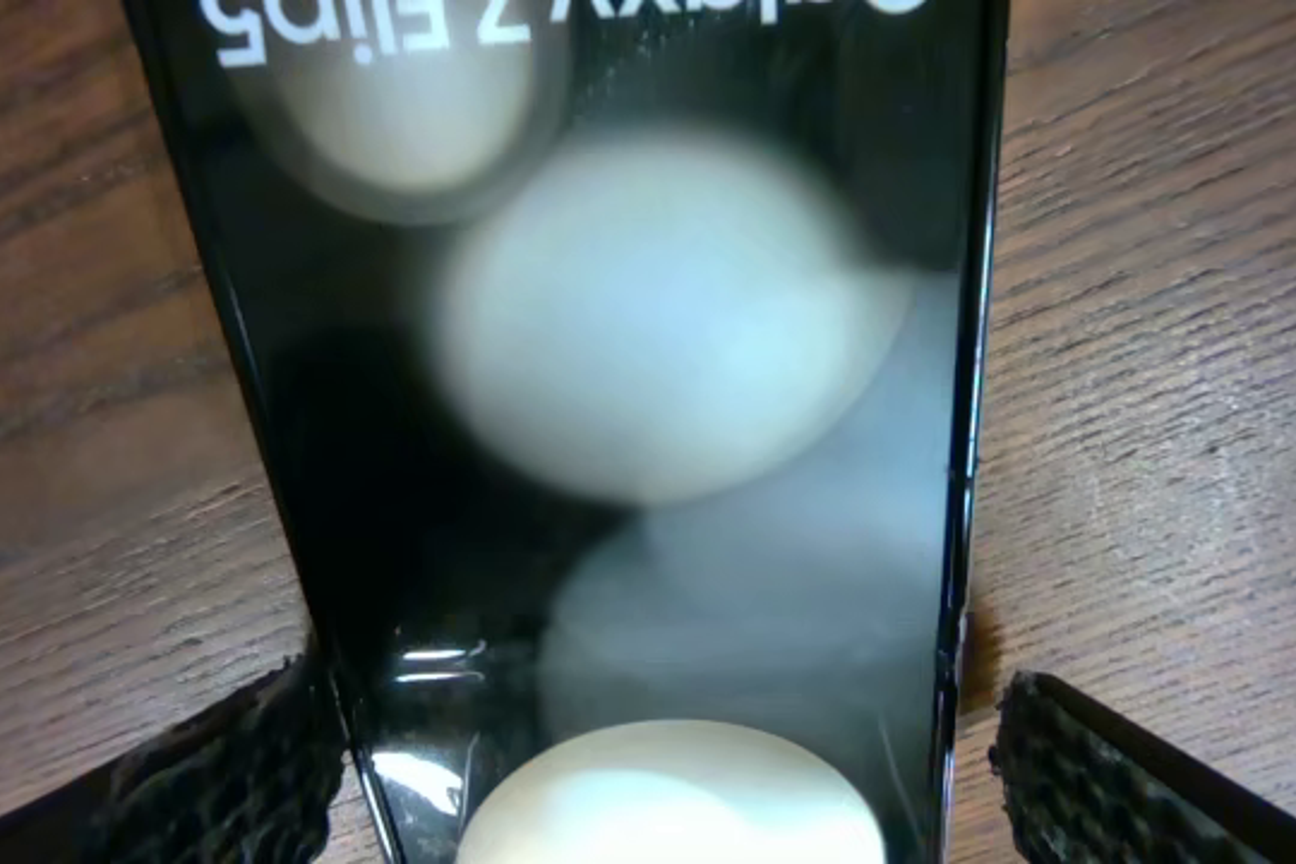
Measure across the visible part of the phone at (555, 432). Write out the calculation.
True size ≈ 7.6 cm
Opposite edges: (258, 432), (975, 432)
Size in pixels = 975 − 258 = 717 px
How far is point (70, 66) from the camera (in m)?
0.071
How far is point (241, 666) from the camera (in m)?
0.097
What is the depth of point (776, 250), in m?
0.075
